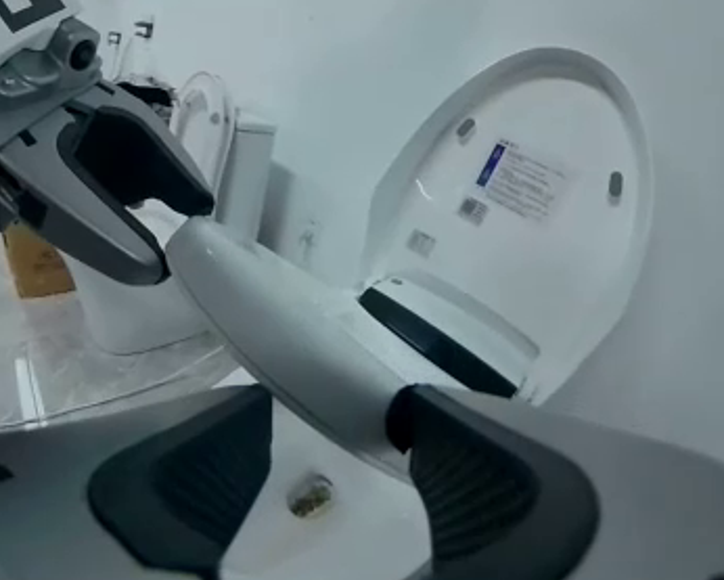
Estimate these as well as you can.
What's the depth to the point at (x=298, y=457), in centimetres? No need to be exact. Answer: Approximately 63 centimetres.
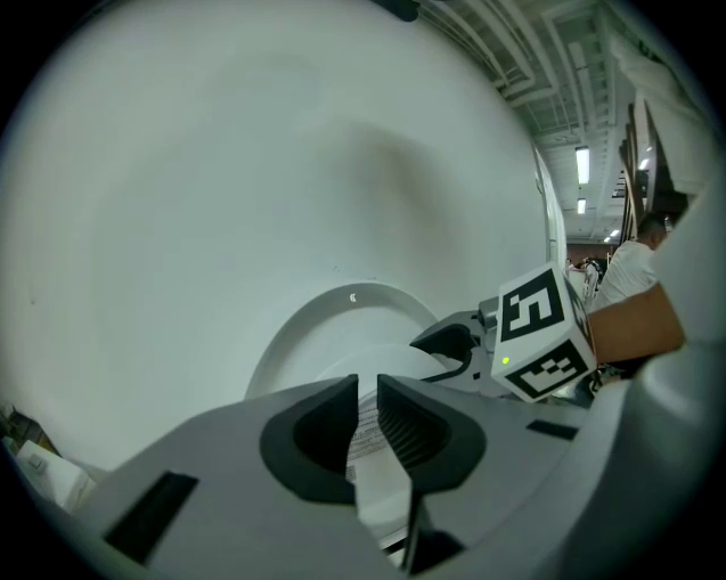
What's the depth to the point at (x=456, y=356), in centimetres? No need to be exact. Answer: Approximately 21 centimetres.
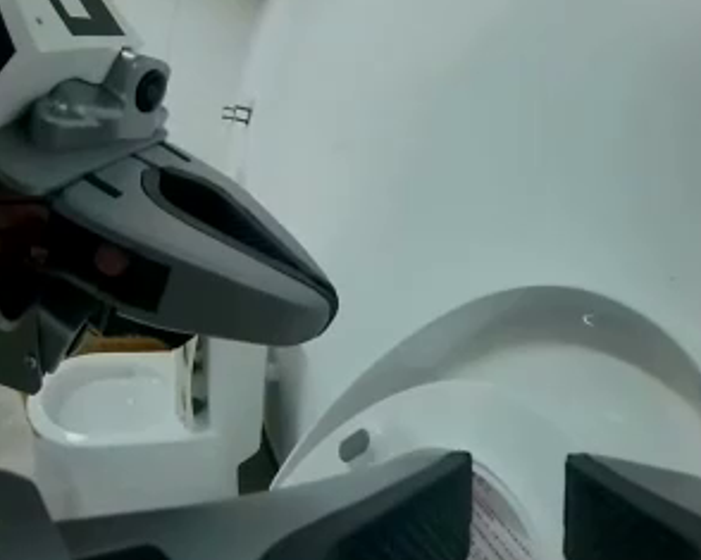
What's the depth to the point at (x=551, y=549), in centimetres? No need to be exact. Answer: Approximately 18 centimetres.
